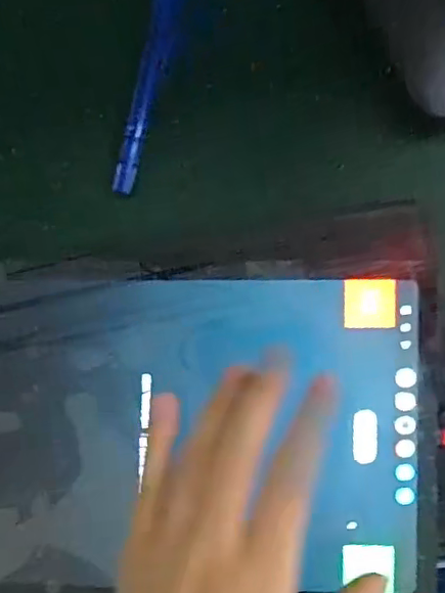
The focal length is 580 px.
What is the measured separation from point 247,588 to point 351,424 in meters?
0.087

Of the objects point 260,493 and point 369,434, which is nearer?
point 260,493

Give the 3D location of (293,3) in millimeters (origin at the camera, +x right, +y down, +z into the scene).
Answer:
(33, -139, 299)

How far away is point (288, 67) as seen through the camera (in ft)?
0.992

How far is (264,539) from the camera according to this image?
0.635ft

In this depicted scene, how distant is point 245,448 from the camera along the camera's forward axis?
203 mm

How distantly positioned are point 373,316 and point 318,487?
0.077 m

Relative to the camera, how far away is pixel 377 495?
9.58 inches

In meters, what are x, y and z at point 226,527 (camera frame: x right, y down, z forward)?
(0.002, 0.081, 0.195)

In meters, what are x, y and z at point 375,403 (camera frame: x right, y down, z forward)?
(0.066, 0.046, 0.248)

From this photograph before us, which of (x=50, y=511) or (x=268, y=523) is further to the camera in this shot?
(x=50, y=511)

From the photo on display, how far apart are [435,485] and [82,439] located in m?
0.156

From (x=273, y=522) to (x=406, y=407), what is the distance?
0.283ft

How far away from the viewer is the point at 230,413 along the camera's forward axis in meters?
0.208

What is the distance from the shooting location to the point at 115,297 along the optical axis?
270 mm

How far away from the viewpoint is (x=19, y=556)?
23.8cm

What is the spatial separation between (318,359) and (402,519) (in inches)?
3.05

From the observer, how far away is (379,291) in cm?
25.5

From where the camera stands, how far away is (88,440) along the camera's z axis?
246 millimetres

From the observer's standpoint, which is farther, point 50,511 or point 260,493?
point 50,511
